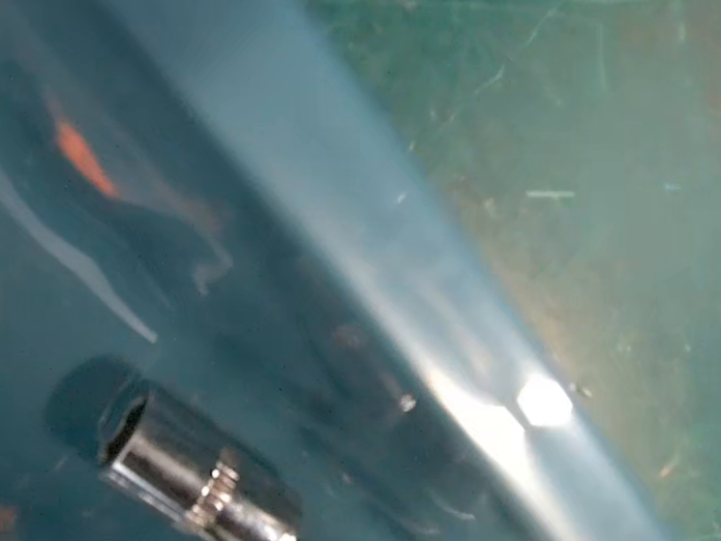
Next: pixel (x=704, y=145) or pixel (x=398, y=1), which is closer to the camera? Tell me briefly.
That's pixel (x=398, y=1).
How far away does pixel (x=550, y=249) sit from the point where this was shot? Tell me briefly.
Estimated at 11.1 cm.
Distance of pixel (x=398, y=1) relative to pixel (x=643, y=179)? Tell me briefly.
Estimated: 4.9 cm.
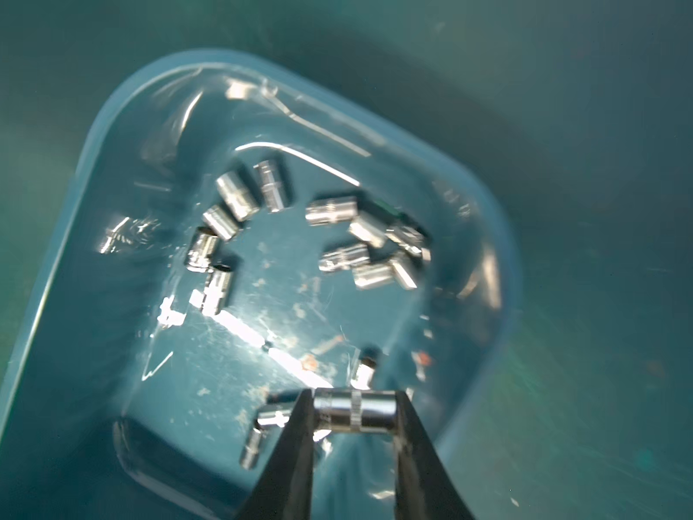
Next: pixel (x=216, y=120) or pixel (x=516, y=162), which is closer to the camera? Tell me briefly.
That's pixel (x=216, y=120).
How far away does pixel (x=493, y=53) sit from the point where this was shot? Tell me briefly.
Estimated at 15.5 cm.
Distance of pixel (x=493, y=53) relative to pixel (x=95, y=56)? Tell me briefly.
Estimated: 21.7 cm.
